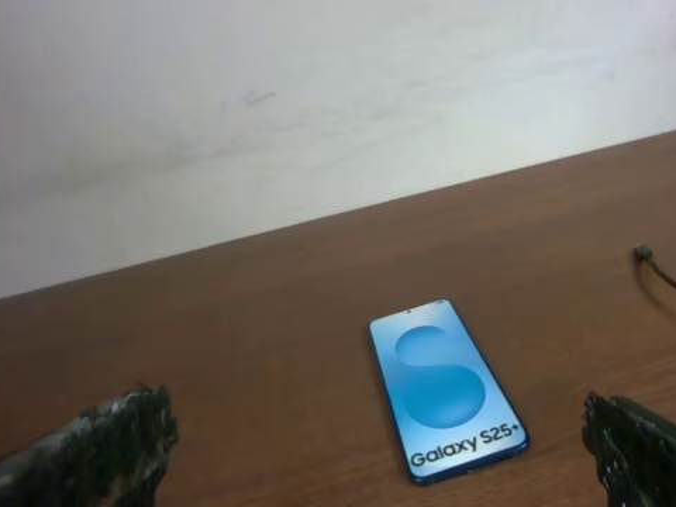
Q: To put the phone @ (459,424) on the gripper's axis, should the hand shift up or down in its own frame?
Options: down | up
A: down
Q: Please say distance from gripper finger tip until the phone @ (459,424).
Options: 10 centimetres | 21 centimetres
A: 21 centimetres
